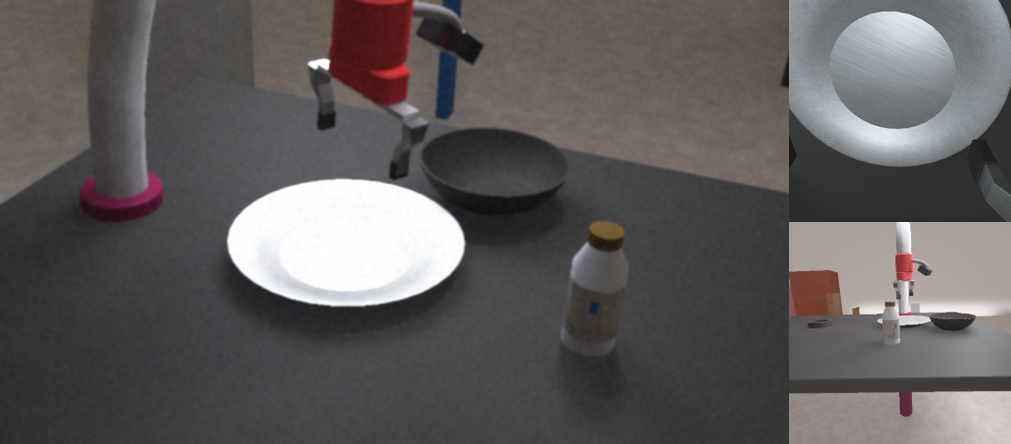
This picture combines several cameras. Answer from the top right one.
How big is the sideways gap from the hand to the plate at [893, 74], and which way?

right by 0.2 centimeters

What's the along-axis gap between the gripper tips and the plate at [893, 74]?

11.7 centimeters

